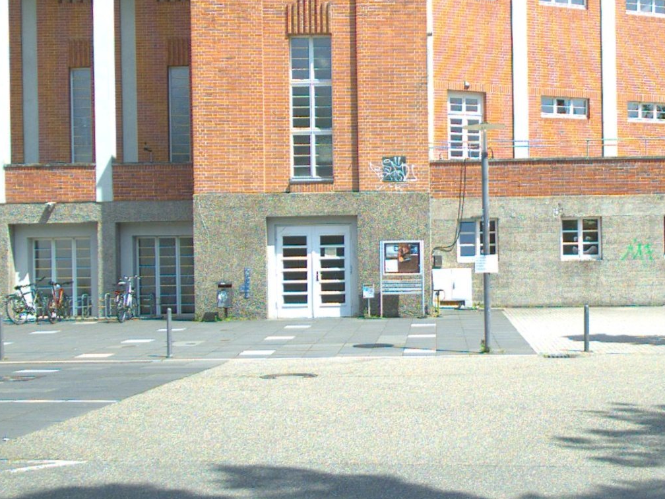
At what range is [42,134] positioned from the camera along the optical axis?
1302 inches

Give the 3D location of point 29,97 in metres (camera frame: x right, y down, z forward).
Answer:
(-9.04, -4.34, 33.15)

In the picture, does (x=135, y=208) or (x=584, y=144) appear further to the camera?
(x=584, y=144)

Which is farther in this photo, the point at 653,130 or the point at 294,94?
the point at 653,130

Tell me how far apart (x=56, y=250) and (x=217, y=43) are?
778 cm

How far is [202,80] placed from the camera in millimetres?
27973

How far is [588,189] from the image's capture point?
29.8 meters

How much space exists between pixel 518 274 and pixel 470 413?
66.0 ft

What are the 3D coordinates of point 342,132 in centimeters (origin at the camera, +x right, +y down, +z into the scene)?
(26, -289, 2773)

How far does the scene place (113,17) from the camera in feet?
100

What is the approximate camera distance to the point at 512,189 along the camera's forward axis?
1183 inches

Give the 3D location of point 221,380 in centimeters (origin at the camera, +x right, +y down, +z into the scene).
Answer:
(-145, 165, 1427)

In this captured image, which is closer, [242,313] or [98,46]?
[242,313]

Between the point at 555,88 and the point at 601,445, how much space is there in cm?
2571

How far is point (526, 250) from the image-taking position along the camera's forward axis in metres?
30.0

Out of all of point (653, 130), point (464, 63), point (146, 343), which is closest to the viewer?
point (146, 343)

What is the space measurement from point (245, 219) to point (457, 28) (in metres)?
9.12

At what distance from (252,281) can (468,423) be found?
723 inches

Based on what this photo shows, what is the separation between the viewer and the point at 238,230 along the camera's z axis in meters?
27.8

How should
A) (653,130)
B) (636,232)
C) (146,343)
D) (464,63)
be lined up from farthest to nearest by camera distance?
(653,130) → (464,63) → (636,232) → (146,343)

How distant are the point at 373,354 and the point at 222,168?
10519mm

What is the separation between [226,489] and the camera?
6992 mm

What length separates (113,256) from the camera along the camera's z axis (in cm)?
3028
